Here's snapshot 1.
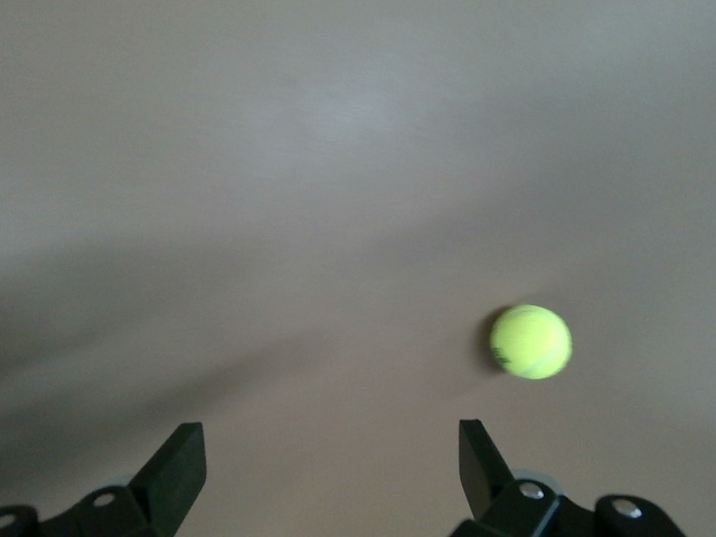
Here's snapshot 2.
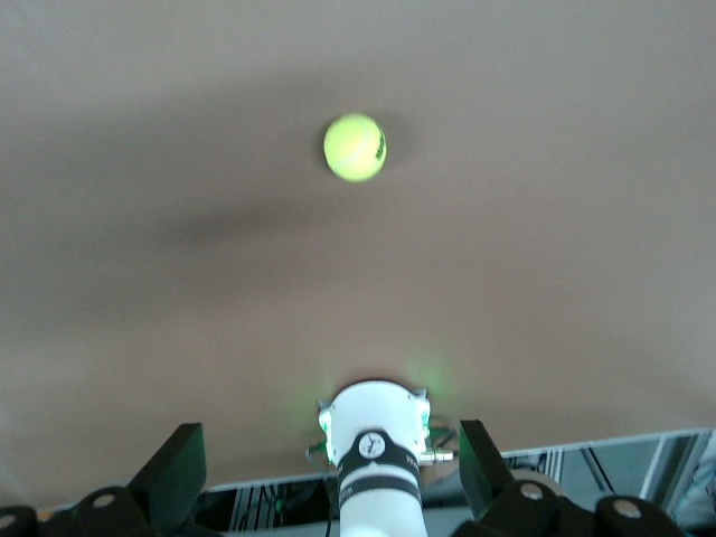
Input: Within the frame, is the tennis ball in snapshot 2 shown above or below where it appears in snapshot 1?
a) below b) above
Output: b
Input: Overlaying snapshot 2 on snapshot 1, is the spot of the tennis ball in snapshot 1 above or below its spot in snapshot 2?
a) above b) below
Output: b
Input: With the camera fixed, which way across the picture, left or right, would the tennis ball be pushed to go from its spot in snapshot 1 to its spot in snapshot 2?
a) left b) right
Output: a
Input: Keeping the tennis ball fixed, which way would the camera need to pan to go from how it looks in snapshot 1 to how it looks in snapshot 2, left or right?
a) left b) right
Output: b
